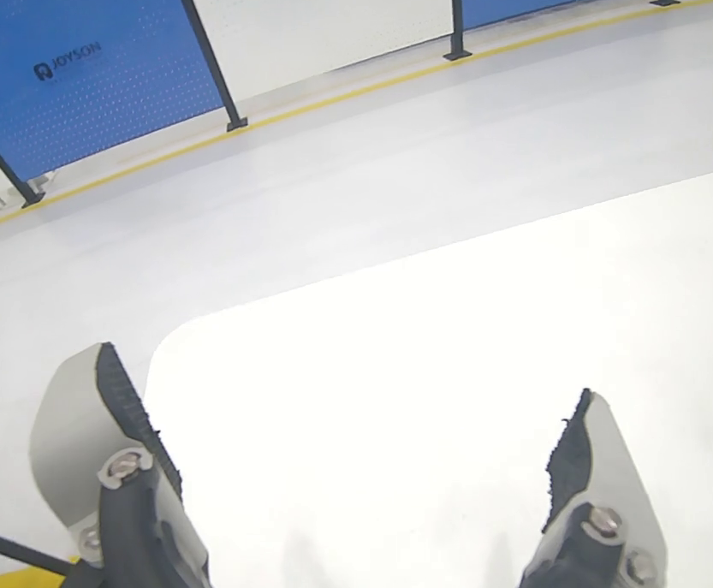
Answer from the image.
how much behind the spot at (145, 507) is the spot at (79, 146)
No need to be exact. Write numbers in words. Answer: two hundred fifty-nine centimetres
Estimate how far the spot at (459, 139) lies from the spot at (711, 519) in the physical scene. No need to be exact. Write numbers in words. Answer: two hundred centimetres
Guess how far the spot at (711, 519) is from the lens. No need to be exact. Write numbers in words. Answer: twenty-one centimetres
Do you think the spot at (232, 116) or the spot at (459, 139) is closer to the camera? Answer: the spot at (459, 139)
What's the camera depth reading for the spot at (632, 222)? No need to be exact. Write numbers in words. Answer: forty-one centimetres
